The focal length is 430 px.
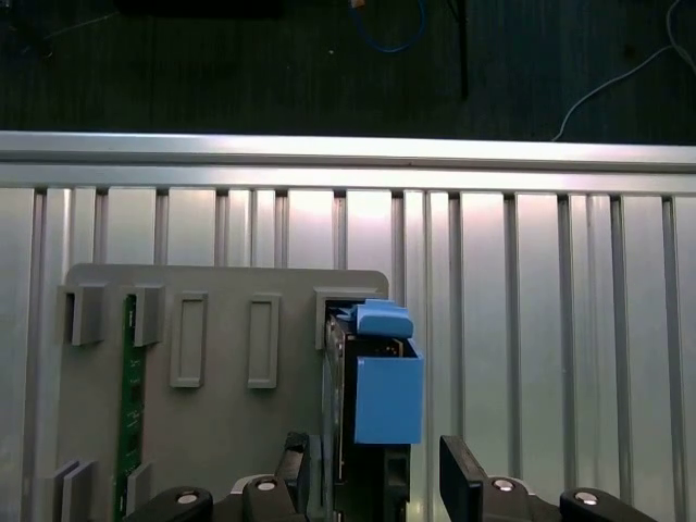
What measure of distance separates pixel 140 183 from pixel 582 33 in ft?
4.384

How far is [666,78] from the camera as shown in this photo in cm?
119.9

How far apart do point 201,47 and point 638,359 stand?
1.159 meters

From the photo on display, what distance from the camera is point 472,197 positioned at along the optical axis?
0.299 metres

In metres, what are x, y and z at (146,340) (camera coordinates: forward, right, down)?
(0.254, -0.120, 0.044)

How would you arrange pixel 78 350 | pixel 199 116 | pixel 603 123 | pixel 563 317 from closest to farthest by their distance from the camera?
pixel 78 350 → pixel 563 317 → pixel 199 116 → pixel 603 123

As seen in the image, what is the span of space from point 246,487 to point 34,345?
0.242 meters

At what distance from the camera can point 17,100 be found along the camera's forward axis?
1.056 m

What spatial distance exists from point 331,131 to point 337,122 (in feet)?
0.094

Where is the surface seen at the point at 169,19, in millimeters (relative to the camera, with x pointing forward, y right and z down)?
(1086, -458, -631)

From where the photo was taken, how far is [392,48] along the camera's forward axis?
112.6 cm

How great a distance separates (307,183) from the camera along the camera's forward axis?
0.291 m

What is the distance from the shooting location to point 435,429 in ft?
0.949

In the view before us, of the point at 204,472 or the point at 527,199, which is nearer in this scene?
the point at 204,472

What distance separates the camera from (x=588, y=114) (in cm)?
116.8

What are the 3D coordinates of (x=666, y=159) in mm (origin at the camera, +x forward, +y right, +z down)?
(308, 230, -77)

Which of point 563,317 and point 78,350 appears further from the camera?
point 563,317

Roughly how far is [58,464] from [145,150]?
206 mm

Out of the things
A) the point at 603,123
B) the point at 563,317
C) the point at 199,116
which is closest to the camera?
the point at 563,317

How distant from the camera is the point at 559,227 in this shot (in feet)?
1.001

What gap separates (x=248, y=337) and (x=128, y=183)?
12.9 cm

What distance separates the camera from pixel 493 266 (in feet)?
0.976

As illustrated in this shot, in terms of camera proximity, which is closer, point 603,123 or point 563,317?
point 563,317
